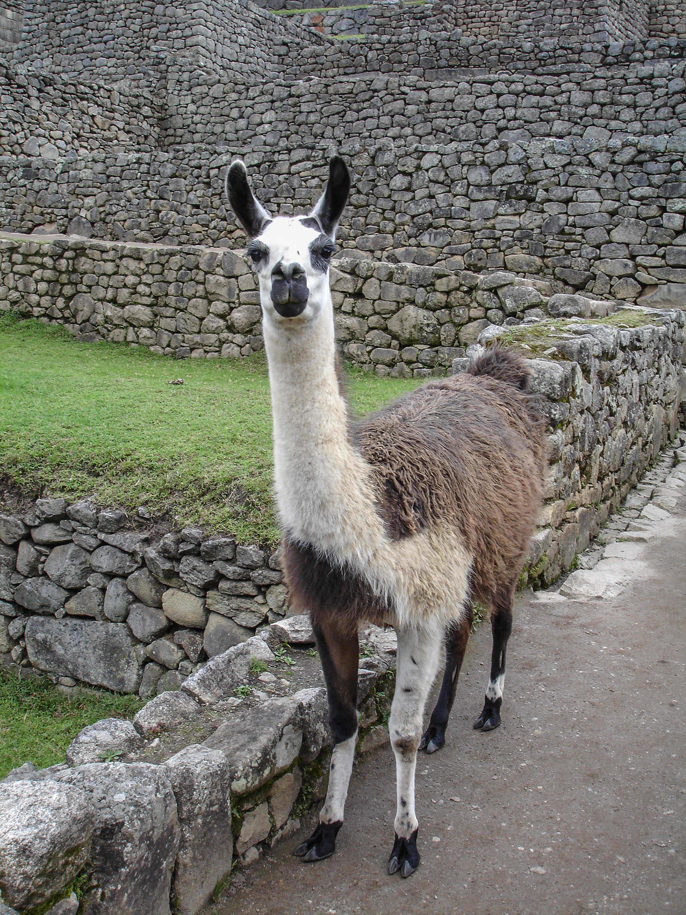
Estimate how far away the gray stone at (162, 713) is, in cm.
263.7
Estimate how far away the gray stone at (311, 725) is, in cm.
259.6
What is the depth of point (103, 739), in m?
2.50
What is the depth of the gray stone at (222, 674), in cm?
291.4
